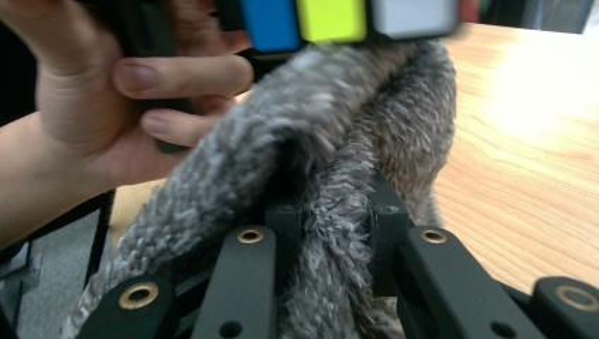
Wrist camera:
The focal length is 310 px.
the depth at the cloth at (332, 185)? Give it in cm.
approximately 7.9 centimetres
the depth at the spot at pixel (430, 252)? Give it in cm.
approximately 6.5 centimetres
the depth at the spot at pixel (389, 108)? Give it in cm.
approximately 9.1 centimetres
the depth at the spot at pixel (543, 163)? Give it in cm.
approximately 24.1 centimetres
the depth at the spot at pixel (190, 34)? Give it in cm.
approximately 16.4 centimetres
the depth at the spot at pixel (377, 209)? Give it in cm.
approximately 7.3 centimetres
